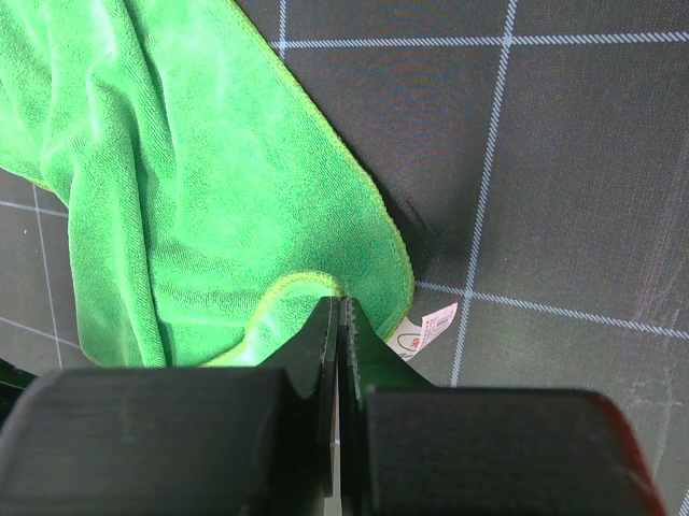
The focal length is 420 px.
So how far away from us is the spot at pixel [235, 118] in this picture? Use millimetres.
222 mm.
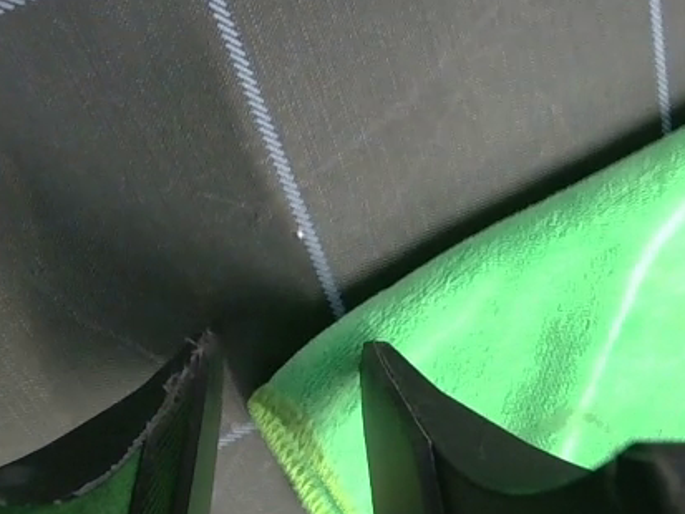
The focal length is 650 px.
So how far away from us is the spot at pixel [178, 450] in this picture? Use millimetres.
94 mm.
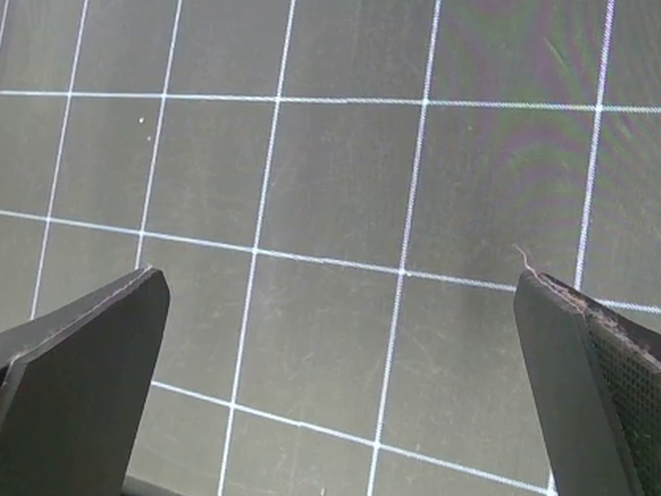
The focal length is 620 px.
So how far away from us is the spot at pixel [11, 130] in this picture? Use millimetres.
559 mm.
